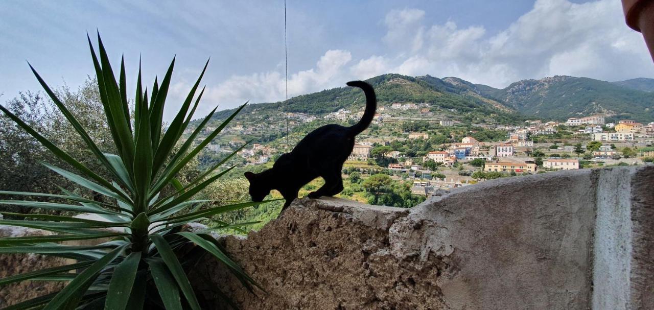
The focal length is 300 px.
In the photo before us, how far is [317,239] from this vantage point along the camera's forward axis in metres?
1.45

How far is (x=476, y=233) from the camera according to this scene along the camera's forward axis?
1.08m

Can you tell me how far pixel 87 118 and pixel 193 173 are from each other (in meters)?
1.74

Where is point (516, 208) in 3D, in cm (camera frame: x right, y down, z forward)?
(65, 18, 103)

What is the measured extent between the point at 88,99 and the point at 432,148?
531 cm

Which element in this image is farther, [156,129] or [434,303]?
[156,129]

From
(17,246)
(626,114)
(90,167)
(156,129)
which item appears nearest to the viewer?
(17,246)

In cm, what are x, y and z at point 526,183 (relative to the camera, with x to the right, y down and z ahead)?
(69, 10, 103)

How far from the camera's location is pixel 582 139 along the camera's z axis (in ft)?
7.20

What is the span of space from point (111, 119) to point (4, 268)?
1.33 m

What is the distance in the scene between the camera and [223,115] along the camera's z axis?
3223mm

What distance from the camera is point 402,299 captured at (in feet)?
3.94

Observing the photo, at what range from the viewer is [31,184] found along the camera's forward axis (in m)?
3.68

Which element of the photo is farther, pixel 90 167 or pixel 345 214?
pixel 90 167

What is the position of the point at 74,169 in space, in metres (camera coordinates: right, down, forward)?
(-3.45, 0.20, 4.08)

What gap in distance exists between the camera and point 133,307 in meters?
1.20

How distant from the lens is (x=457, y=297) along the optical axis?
3.52 feet

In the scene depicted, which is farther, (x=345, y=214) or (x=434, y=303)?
(x=345, y=214)

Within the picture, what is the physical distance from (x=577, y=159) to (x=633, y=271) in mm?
1273

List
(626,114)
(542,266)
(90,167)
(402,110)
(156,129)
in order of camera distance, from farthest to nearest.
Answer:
(90,167), (402,110), (626,114), (156,129), (542,266)

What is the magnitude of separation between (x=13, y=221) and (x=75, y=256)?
0.34 meters

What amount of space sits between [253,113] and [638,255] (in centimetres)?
382

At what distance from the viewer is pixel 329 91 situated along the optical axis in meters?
3.70
